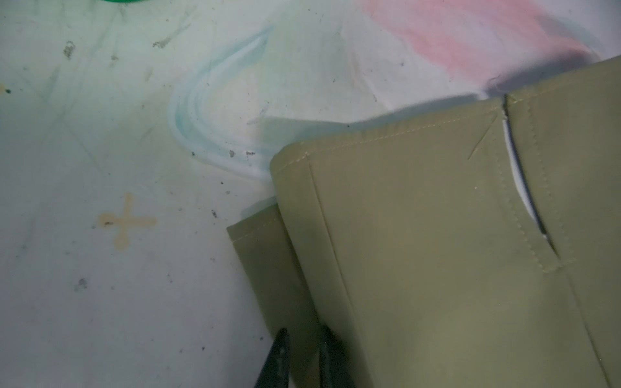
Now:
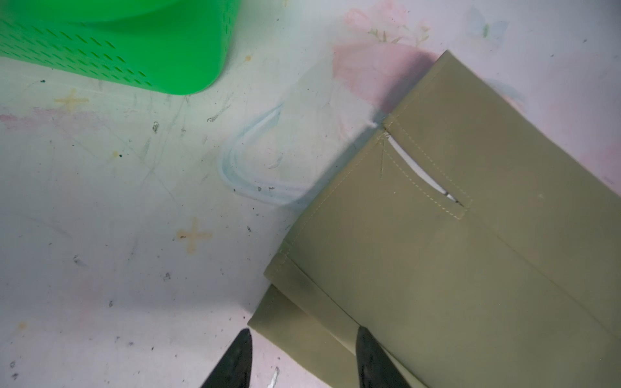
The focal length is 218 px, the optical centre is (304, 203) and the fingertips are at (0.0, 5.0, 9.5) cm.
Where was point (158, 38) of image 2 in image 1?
out of view
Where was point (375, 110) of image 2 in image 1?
[405, 48]
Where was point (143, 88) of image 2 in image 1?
out of view
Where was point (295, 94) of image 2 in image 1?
[290, 16]
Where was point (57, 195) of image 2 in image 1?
out of view
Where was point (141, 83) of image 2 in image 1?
out of view
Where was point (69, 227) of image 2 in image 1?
out of view
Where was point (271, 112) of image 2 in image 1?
[252, 40]
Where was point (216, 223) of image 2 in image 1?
[163, 203]
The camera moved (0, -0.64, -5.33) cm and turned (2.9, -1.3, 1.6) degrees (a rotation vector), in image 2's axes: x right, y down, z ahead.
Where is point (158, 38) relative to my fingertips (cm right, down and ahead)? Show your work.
Match in image 1: out of view, so can't triangulate
Estimated depth ≈ 11.3 cm
Right of the camera ≈ -7.6 cm
Down from the camera ≈ -8.1 cm
Offset = (right, down, depth) - fingertips = (-7.6, -8.1, 11.3) - (0.0, 5.0, 9.5) = (-7.6, -13.1, 1.8) cm
Between the fingers? no
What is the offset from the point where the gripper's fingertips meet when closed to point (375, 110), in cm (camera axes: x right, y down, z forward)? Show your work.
Match in image 1: (405, 48)
Lens distortion: small
Corrected for the turn = (405, 48) rotated by (-2.9, 1.3, -1.6) degrees = (403, 60)
Parallax in y = 60 - 110 = -50 px
Pixels from centre = 60 - 203 = -143 px
Depth = (focal length · move down - pixels from centre · move ahead) / parallax = (218 · (-0.64) - (-143) · (-5.33)) / (-50) = (-139.52 - 762.19) / (-50) = -901.71 / (-50) = 18.0 cm
Right of the camera ≈ 5.9 cm
Down from the camera ≈ -7.2 cm
Offset = (right, down, depth) - fingertips = (5.9, -7.2, 18.0) - (0.0, 5.0, 9.5) = (5.9, -12.2, 8.5) cm
Between the fingers? no
